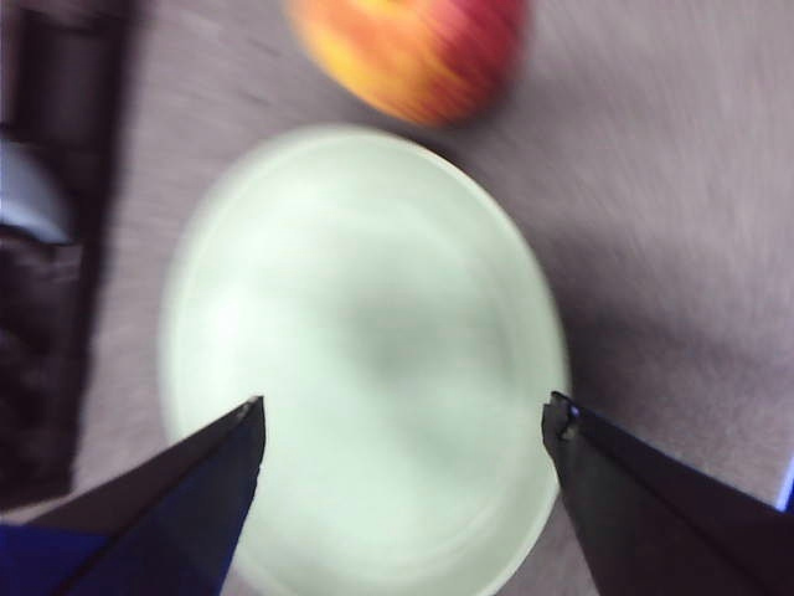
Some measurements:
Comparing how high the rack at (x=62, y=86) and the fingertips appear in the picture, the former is higher.
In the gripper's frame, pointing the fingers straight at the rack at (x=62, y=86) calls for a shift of 20.6 cm left and 7.2 cm up.
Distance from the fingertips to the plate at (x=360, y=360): 11.4 cm.
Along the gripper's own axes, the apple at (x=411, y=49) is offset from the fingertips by 0.2 cm right, 8.2 cm up and 6.8 cm forward.
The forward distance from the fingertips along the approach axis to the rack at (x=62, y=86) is 24.7 cm.
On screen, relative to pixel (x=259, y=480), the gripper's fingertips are higher.
